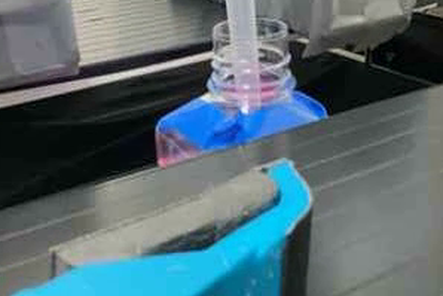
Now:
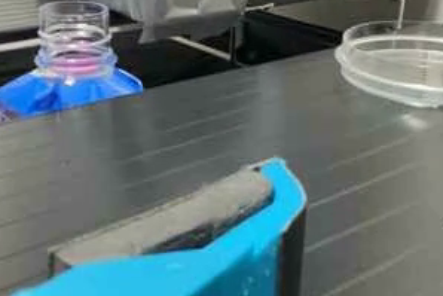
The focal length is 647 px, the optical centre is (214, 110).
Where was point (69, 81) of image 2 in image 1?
[245, 108]
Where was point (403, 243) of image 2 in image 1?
out of view
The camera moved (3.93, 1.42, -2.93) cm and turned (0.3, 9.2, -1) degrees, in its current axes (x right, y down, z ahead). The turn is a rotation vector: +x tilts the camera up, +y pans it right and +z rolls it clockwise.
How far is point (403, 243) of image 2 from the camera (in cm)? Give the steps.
Match in image 1: out of view, so can't triangulate
Depth by eye ≈ 19.1 cm
